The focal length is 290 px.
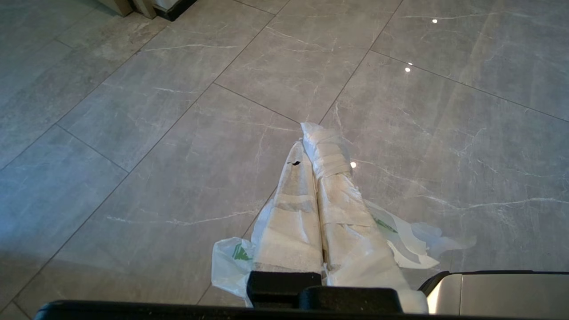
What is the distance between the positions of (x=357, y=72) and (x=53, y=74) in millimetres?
1137

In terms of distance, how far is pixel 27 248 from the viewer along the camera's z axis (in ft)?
2.563

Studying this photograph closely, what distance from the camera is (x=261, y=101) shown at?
37.76 inches

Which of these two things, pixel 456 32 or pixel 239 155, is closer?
pixel 239 155

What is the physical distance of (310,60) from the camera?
1030 mm

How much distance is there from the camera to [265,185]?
0.818 metres

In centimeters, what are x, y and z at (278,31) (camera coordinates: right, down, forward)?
(-2.0, -51.3, 111.0)

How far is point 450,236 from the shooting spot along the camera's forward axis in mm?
721

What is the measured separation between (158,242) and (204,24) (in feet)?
2.866

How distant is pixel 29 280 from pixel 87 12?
3.651ft

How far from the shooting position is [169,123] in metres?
0.941

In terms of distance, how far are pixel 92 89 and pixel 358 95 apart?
3.098ft

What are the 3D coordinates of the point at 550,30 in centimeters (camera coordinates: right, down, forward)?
(96.3, -48.0, 103.1)

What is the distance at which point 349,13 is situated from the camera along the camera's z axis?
113.6 cm

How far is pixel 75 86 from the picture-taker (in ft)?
3.438

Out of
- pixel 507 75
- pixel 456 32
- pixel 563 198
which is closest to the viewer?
pixel 563 198

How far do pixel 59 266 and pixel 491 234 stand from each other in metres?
1.119

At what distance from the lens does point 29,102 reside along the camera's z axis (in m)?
1.029

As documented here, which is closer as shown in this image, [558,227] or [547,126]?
[558,227]

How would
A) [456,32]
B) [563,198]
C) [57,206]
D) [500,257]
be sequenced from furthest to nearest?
[456,32] > [57,206] > [563,198] > [500,257]

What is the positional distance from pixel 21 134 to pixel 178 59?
22.84 inches

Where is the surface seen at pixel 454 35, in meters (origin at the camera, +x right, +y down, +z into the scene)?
(0.628, -0.471, 1.045)
